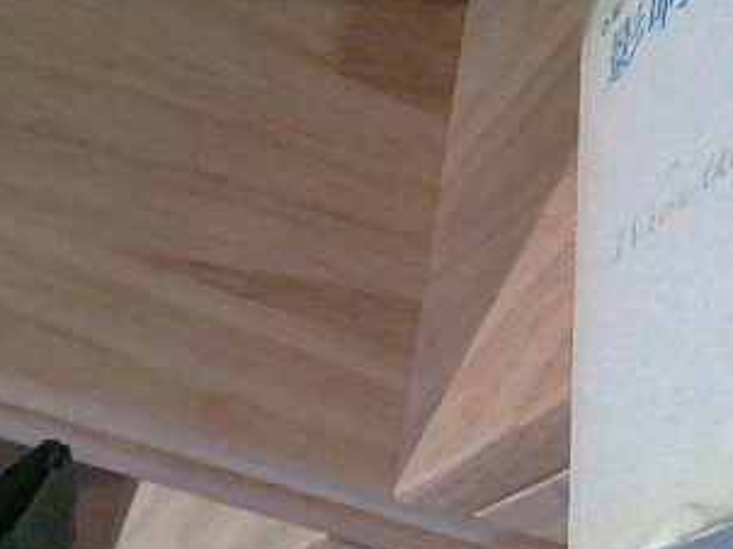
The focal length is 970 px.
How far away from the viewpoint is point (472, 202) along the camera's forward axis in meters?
0.241

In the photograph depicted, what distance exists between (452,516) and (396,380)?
35 millimetres

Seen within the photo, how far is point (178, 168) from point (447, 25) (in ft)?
0.346

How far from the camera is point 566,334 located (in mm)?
172

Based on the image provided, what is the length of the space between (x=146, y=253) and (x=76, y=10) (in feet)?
0.232

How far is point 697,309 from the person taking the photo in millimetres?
117

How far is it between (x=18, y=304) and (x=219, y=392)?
48 mm

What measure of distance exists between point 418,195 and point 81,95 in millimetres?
92

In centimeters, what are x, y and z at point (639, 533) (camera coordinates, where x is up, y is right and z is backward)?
(-3.0, 3.2, -11.2)

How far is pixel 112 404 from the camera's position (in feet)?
0.692

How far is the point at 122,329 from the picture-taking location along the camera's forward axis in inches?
8.59

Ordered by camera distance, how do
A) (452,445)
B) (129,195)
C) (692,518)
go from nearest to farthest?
(692,518)
(452,445)
(129,195)

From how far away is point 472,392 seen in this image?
203 mm

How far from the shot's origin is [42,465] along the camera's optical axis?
9.4 cm

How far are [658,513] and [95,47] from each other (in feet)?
0.628

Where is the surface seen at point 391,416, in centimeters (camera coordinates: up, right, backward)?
(-3.4, 0.6, -23.4)

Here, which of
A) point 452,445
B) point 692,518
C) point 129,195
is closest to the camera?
point 692,518

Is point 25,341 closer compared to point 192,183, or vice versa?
point 25,341

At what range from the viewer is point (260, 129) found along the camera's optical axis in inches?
10.08

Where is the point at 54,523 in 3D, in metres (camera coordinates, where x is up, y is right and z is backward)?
(-0.025, -0.031, -0.096)

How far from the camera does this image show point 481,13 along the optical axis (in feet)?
0.954

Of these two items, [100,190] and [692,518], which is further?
[100,190]
